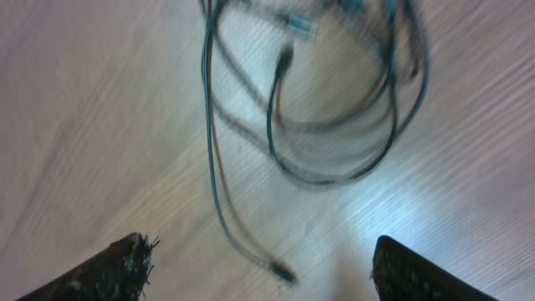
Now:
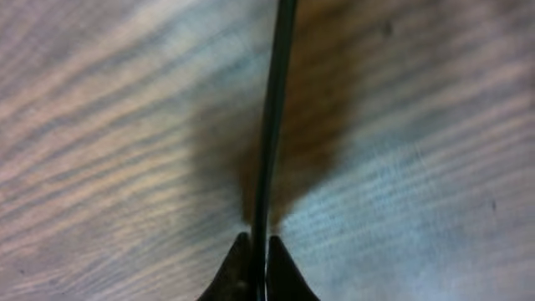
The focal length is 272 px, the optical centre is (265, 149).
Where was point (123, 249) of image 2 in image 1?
[184, 230]
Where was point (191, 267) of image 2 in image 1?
[208, 231]
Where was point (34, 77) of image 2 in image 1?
[155, 178]
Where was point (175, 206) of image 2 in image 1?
[198, 208]
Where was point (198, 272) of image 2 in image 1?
[211, 233]
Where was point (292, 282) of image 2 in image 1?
on the gripper
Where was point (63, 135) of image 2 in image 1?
[163, 192]
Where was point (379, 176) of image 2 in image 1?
[253, 184]
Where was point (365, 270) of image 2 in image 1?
[264, 217]
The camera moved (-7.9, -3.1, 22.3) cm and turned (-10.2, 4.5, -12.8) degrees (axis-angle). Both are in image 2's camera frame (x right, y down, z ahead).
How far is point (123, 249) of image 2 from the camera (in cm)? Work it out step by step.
In image 1: (184, 230)
Lens distortion: small
With the camera's turn undone = (184, 230) rotated by (10.2, -4.5, 12.8) degrees = (152, 159)
Disparity in y = 159 - 249 = -90 px
Pixels from centre = 159 - 149 = 10 px
Depth = (focal length * move down - pixels from centre * move ahead) / disparity = (272 * (-3.1) - 10 * 22.3) / (-90) = (-843.2 - 223) / (-90) = -1066.2 / (-90) = 11.8 cm
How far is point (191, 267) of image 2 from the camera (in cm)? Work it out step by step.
In image 1: (208, 231)
Lens distortion: small
With the camera's turn undone = (208, 231) rotated by (10.2, -4.5, 12.8) degrees = (176, 165)
Disparity in y = 165 - 267 = -102 px
Pixels from centre = 165 - 149 = 16 px
Depth = (focal length * move down - pixels from centre * move ahead) / disparity = (272 * (-3.1) - 16 * 22.3) / (-102) = (-843.2 - 356.8) / (-102) = -1200 / (-102) = 11.8 cm
